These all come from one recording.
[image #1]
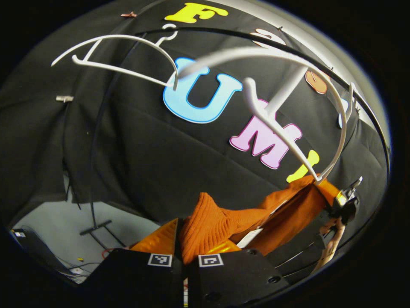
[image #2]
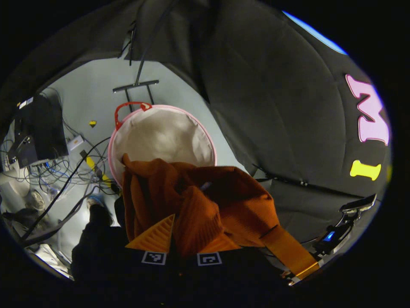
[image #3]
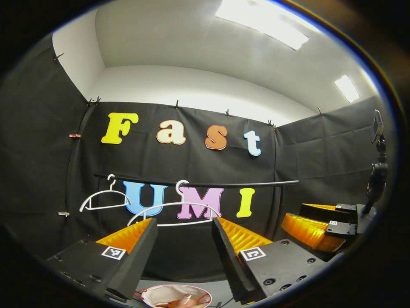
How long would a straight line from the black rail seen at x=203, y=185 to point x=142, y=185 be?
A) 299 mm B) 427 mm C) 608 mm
C
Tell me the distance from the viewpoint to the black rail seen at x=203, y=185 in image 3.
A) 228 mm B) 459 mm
B
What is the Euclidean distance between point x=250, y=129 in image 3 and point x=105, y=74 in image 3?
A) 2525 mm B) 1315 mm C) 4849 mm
A
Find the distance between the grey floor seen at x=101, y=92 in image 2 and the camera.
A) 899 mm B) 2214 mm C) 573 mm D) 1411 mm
C
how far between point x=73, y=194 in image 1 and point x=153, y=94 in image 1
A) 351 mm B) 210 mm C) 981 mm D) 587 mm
C
